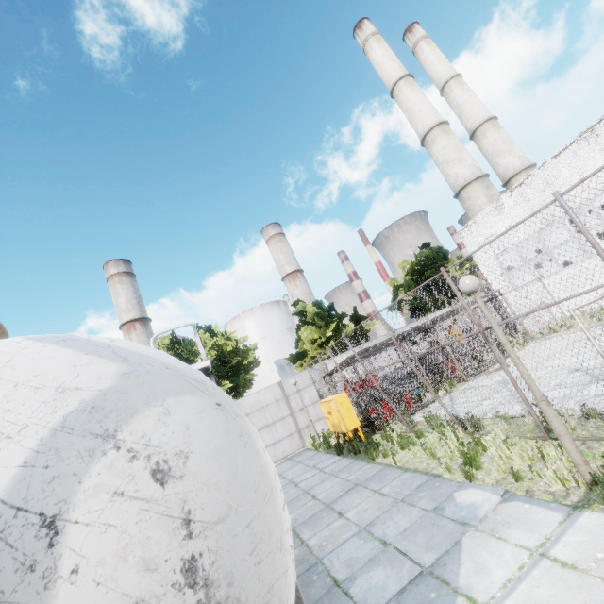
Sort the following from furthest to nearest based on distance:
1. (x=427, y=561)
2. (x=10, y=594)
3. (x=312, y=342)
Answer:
(x=312, y=342) > (x=427, y=561) > (x=10, y=594)

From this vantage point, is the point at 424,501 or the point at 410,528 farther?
the point at 424,501

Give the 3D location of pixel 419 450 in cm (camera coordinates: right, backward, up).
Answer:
(333, -856, -421)

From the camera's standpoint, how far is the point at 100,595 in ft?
3.74

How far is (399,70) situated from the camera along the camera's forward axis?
2850 cm

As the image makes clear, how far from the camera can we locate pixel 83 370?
174 centimetres

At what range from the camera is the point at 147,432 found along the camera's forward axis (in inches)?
62.5

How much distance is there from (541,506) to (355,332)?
16566 mm

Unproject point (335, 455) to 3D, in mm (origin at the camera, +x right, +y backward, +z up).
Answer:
(1334, -12023, -6106)

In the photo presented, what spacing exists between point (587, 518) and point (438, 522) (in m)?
2.03

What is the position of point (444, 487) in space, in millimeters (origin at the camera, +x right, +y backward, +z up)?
(2879, -6082, -3735)

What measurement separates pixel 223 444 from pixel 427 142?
105 ft

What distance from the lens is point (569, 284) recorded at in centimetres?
1598

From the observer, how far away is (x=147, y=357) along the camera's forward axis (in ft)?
6.87

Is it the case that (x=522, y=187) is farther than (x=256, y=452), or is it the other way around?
(x=522, y=187)

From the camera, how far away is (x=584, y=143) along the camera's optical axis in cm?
1386

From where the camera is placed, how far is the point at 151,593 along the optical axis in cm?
123

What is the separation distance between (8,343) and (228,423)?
1474mm

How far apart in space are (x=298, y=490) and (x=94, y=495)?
10.2 m

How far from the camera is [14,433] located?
1336mm

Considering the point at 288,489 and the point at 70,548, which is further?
the point at 288,489

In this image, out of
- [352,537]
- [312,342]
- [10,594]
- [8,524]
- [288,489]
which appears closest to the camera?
[10,594]

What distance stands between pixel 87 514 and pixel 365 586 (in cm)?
490
